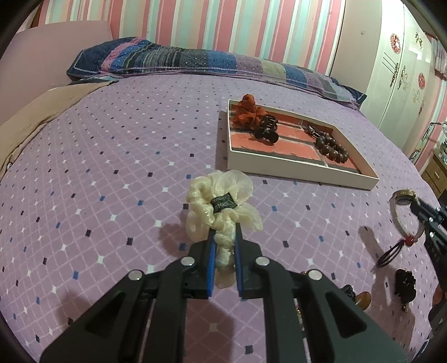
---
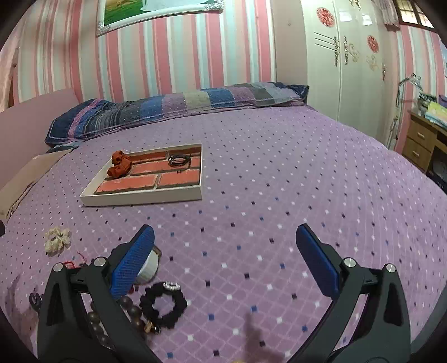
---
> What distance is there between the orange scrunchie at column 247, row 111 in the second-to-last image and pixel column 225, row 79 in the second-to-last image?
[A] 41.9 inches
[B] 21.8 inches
[B]
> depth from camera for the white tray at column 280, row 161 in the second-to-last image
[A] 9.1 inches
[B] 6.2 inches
[A]
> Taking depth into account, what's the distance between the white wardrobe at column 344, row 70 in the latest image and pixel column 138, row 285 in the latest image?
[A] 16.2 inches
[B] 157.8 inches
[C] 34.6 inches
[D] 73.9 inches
[D]
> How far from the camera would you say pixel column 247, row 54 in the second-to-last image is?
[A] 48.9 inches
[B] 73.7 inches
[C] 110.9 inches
[A]
